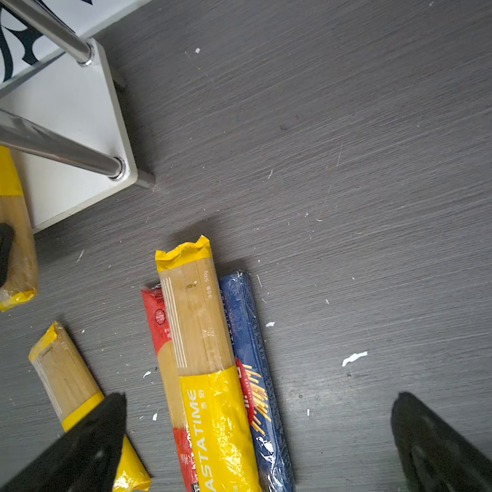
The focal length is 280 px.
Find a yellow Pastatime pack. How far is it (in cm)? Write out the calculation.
Position in the image: (215, 408)
Endpoints: (191, 440), (249, 428)
Size in the image = √((249 − 191)² + (440 − 428)²) = 59 px
Actual size ≈ 7.6 cm
Distance from the camera = focal length × actual size / size in the image = 280 × 7.6 / 59 = 36.1 cm
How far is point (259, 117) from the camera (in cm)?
39.0
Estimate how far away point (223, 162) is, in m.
0.404
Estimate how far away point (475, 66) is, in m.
0.320
